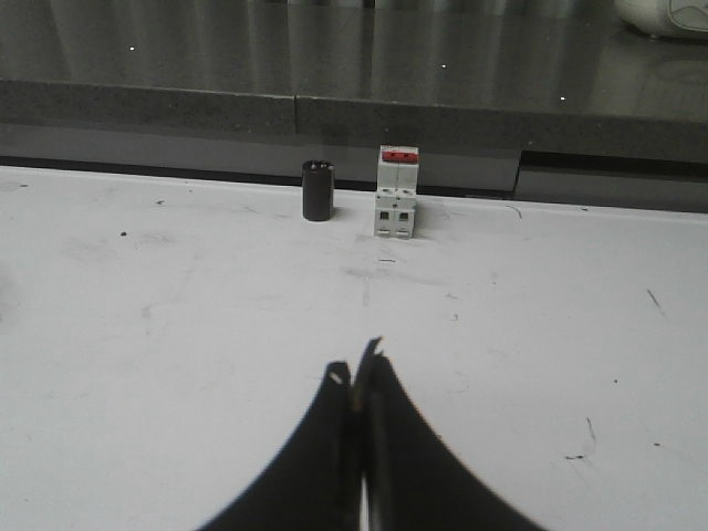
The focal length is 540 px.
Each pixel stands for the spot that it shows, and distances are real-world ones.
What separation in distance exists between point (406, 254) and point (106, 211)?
11.27 inches

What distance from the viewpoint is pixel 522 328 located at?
0.393 m

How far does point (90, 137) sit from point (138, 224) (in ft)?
0.479

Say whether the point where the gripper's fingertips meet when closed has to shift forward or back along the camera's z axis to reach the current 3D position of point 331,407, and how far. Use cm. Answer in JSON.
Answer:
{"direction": "back", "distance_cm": 2.5}

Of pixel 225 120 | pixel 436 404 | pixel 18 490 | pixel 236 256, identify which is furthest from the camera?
pixel 225 120

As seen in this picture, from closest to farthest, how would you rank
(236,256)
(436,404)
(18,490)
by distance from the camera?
(18,490) → (436,404) → (236,256)

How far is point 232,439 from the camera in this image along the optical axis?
30.3 cm

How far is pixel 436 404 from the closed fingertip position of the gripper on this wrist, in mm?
226

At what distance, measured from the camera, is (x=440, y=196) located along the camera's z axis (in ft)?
1.889

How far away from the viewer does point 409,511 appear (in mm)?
64

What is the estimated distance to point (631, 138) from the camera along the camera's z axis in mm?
515

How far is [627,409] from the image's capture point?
0.331m

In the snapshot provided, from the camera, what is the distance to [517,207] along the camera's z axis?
55.7cm

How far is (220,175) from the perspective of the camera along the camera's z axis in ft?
1.934

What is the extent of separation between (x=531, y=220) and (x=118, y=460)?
1.351 feet

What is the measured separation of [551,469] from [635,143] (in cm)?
35.2

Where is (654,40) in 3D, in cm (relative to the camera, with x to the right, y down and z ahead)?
(47.7, -33.3, 86.2)

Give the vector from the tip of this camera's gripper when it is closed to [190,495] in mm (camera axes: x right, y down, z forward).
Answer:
(-83, 89, 157)

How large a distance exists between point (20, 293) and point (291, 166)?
0.278m

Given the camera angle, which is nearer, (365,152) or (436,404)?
(436,404)

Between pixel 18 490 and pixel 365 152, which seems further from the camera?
pixel 365 152

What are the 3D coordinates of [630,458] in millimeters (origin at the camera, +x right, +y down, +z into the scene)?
(153, 113, 301)

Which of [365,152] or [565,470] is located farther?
[365,152]

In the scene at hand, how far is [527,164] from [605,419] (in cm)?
30.2

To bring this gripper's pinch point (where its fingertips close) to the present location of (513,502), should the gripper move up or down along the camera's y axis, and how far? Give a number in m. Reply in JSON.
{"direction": "down", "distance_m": 0.094}

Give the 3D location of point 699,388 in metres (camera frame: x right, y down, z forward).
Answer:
(0.221, 0.086, 0.348)

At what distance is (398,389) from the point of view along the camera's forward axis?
0.315ft
